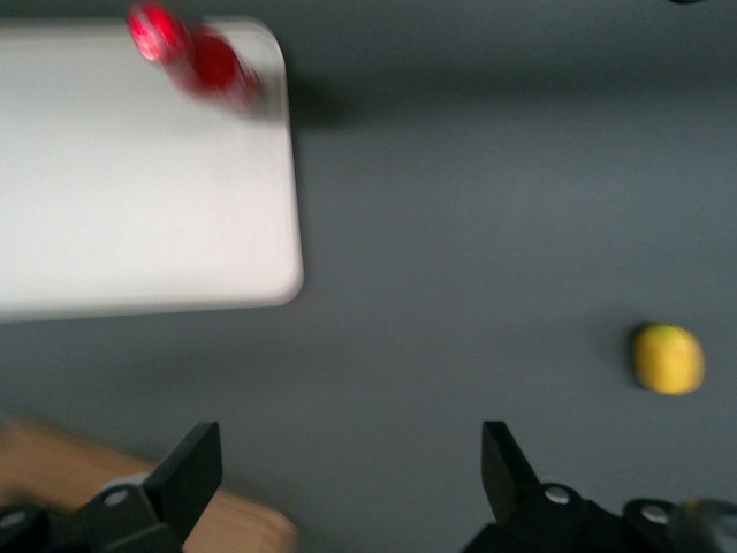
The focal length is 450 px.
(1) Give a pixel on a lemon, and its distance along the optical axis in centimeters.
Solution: 666,357, 45.8 cm
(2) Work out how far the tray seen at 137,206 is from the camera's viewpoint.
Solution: 44.6 cm.
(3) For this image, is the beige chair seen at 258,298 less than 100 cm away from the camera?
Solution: Can't see any beige chair.
